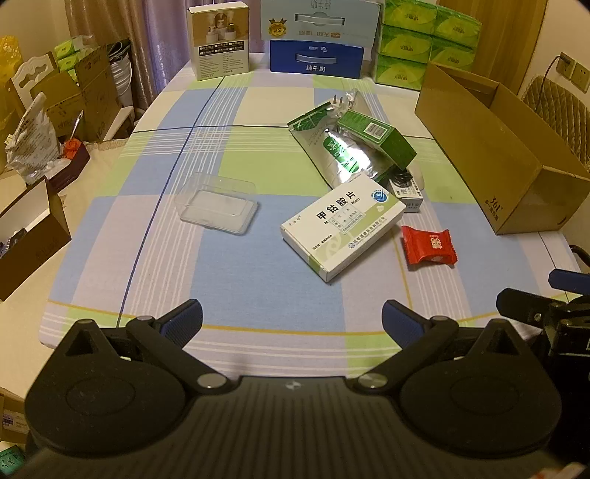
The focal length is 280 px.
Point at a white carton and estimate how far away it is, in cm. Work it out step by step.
Pixel: (330, 233)
Edge pixels: (322, 196), (367, 248)
Size in pixels = √((367 − 322)² + (248 − 196)²) = 69 px
True size ≈ 7.6 cm
Distance = focal length × true size ÷ size in pixels = 280 × 7.6 ÷ 69 = 30.8 cm
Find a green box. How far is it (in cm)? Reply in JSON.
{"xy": [379, 135], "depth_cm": 31.3}
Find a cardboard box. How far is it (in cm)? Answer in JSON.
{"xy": [218, 27], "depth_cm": 42.6}
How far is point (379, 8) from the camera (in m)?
0.439
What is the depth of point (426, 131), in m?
0.475
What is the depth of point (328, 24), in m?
0.475
